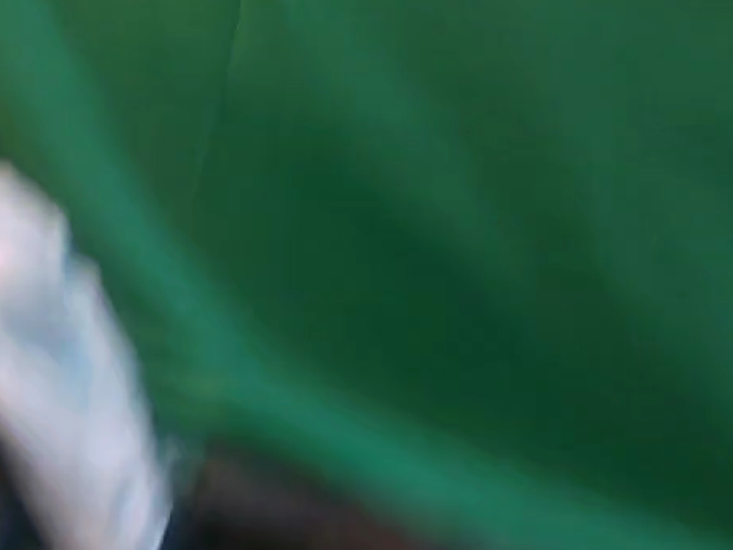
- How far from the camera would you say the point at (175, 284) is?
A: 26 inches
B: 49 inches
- A
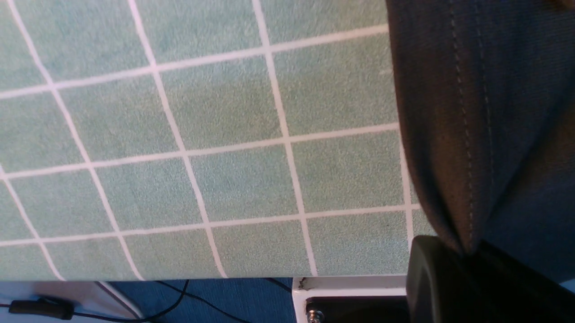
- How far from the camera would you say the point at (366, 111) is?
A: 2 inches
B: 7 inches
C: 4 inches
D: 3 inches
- B
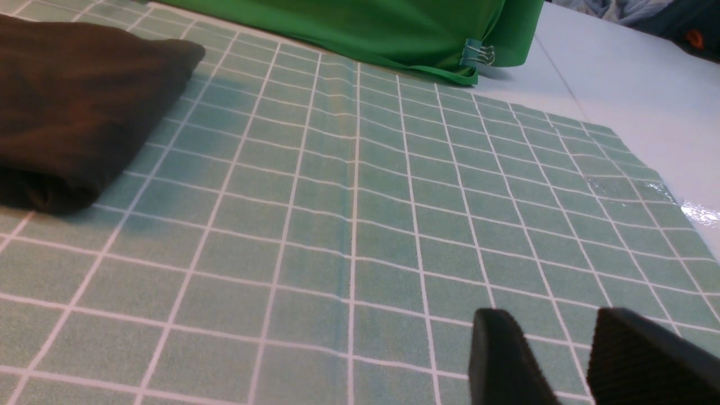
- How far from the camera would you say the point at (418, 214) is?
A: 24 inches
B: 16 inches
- B
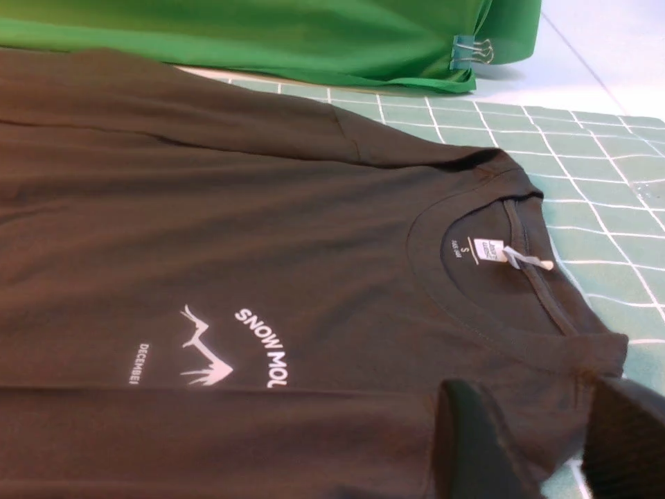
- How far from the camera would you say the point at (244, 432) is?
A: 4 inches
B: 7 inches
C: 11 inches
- C
